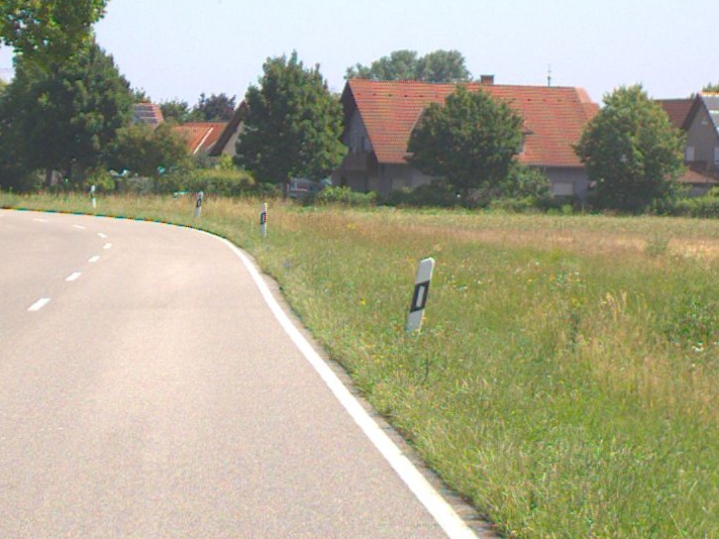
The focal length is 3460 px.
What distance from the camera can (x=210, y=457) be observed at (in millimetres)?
19292

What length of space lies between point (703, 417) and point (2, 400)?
5.60 m

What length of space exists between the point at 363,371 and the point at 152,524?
1205 centimetres

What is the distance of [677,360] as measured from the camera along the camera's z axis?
26.7m

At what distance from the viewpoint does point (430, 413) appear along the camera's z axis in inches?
857

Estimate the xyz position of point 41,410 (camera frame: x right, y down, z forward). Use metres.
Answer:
(-2.12, 0.93, 23.00)

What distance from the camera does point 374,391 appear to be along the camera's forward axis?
2542 cm

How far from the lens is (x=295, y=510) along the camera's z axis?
16163 millimetres

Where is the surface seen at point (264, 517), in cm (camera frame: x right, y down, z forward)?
(-44, 113, 1594)

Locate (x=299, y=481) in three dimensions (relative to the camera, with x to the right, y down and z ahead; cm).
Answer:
(-31, 109, 1778)

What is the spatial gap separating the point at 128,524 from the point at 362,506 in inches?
57.5

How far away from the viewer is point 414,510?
53.7 ft

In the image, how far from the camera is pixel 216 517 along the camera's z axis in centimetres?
1590

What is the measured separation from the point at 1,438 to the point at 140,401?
13.4 ft

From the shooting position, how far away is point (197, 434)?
20.9 m

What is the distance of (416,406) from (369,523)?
7204 millimetres

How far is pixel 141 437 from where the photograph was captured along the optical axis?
2039cm
